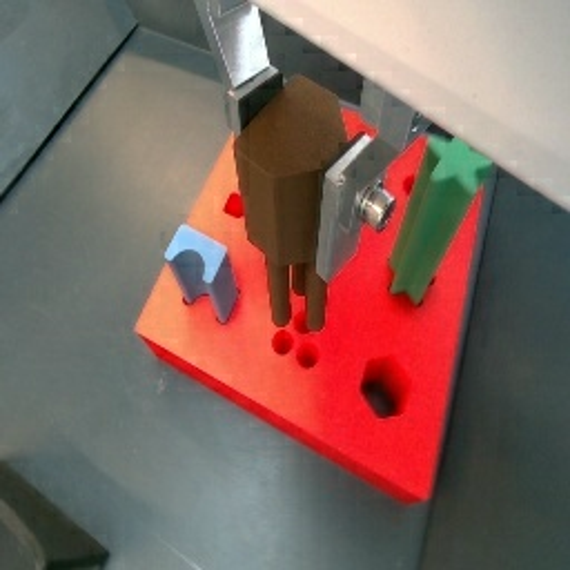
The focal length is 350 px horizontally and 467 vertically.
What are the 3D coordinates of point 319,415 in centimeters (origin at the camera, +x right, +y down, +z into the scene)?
(2.8, 6.8, 24.1)

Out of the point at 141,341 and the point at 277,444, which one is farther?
the point at 141,341

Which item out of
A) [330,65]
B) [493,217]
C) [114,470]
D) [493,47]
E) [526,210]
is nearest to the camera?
[493,47]

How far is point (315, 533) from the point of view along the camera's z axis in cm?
26.0

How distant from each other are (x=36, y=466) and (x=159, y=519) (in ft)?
0.373

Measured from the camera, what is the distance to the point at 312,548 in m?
0.256

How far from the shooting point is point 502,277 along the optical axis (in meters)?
0.299

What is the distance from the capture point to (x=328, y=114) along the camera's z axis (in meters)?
0.129

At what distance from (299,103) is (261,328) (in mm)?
155

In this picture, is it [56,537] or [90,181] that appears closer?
[56,537]

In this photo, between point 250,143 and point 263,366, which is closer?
point 250,143

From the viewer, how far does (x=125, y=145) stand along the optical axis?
1.350 ft

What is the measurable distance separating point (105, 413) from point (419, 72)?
315mm

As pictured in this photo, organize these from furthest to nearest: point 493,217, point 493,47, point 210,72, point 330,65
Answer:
point 210,72
point 330,65
point 493,217
point 493,47

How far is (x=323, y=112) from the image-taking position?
129 mm

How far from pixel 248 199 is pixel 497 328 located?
0.244 m

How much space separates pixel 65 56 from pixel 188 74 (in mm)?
153

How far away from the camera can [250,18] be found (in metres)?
0.122

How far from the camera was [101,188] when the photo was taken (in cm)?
39.0

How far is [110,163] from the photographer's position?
40.3 centimetres

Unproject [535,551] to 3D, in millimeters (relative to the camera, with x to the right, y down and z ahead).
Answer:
(150, 117, 201)

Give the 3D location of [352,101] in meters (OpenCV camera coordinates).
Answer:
(0.087, -0.162, 0.407)

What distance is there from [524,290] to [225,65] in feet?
0.892
